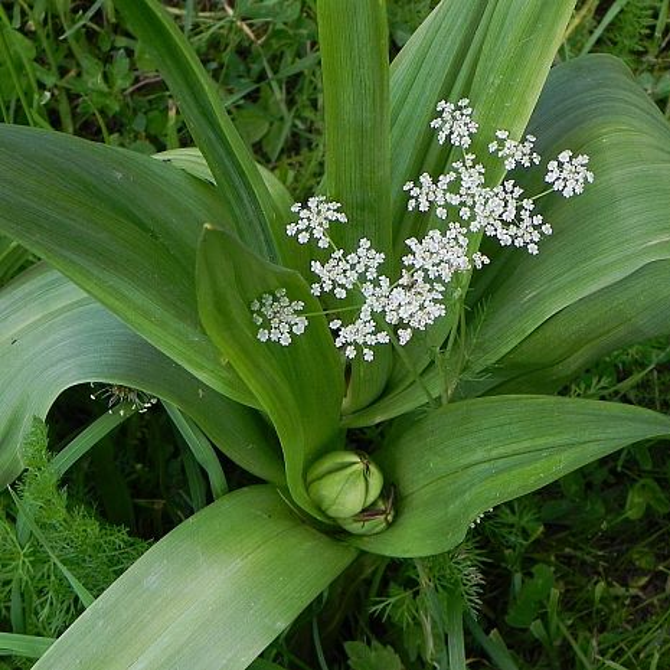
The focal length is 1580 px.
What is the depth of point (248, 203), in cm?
44.0
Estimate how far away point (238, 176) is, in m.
0.430
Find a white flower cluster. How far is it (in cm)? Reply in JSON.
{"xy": [427, 251], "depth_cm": 41.8}
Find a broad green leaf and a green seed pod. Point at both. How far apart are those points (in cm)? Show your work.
Broad green leaf: pixel (505, 461), depth ≈ 42.2 cm
Green seed pod: pixel (343, 483), depth ≈ 43.9 cm
Offset in the image plane ≈ 4.5 cm
Depth offset = 43.9 − 42.2 = 1.7 cm
Straight-line distance = √(offset in the image plane² + depth offset²) = √(4.5² + 1.7²) = 4.8 cm
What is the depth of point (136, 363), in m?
0.453
